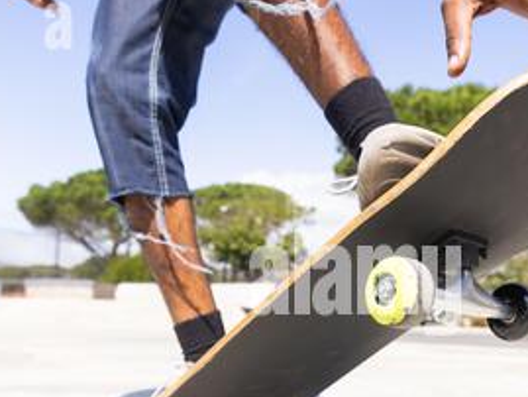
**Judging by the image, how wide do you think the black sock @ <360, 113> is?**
8.7 centimetres

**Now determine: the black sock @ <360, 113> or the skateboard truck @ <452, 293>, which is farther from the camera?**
the black sock

